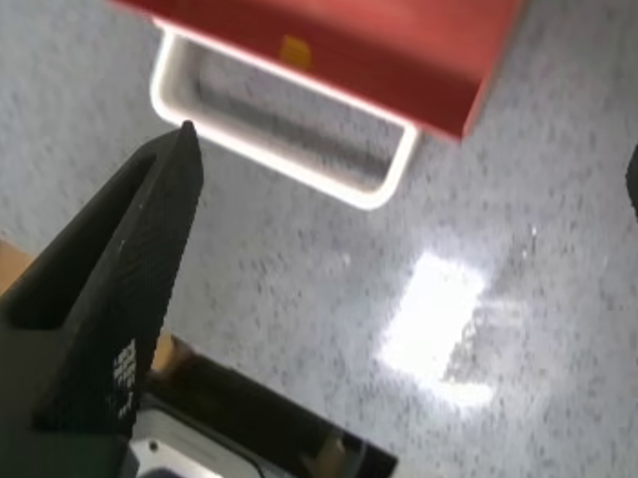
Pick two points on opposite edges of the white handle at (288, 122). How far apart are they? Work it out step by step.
True span ≈ 14.8 cm
Edges: (157, 64), (403, 173)
Apparent span = sqrt((403 - 157)^2 + (173 - 64)^2) = 269 px
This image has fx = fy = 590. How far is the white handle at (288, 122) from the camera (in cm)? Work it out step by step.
Depth = focal length * true span / apparent span = 590 * 14.8 / 269 = 32.5 cm
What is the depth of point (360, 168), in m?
0.338
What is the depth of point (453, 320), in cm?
33.3
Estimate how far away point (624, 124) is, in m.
0.300
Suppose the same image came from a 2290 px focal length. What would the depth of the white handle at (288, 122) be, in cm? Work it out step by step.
Depth = focal length * true span / apparent span = 2290 * 14.8 / 269 = 126.0 cm
